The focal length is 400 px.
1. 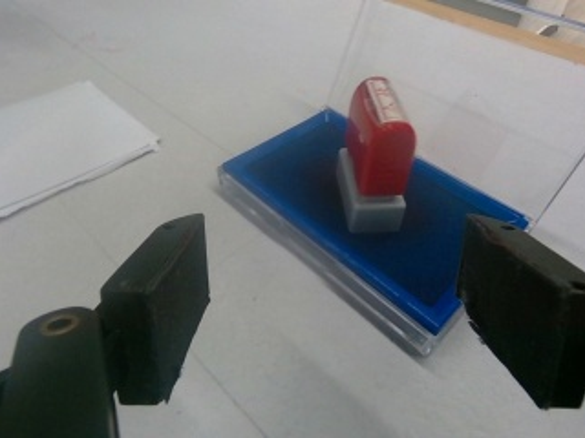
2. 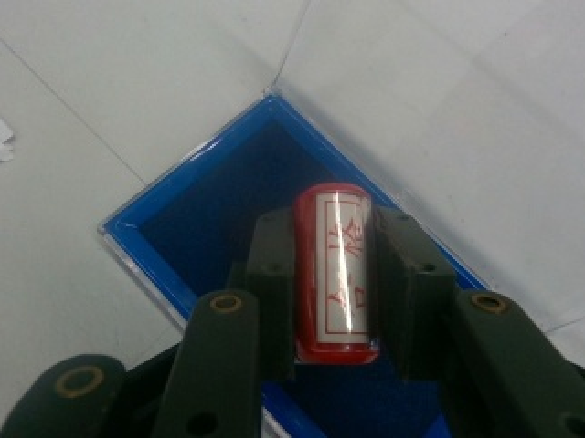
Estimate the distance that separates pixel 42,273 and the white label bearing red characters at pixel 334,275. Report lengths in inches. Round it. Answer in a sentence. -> The distance of pixel 42,273 from the white label bearing red characters at pixel 334,275 is about 5 in.
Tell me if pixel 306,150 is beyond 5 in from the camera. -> yes
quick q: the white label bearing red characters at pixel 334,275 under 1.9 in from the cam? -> no
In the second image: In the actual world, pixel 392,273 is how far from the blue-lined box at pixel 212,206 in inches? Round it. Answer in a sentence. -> distance from pixel 392,273 to the blue-lined box at pixel 212,206 is roughly 3 in
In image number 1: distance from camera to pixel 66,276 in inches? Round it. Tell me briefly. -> Pixel 66,276 sits 7 in from the camera.
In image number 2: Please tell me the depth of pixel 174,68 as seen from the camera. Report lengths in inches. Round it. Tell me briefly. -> Looking through the camera, pixel 174,68 is about 7 in away.
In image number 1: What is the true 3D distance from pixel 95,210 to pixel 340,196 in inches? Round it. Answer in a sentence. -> Pixel 340,196 lies at a distance from pixel 95,210 of about 5 in.
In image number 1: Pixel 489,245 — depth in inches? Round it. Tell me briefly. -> The distance between the lens and pixel 489,245 is 3 in.
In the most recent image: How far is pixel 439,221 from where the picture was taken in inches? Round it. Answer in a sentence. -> Seen from the camera, pixel 439,221 lies at a depth of 6 in.
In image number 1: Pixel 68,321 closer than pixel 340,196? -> yes
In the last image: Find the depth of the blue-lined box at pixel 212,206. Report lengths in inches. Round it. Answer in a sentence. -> The blue-lined box at pixel 212,206 sits 6 in from the camera.
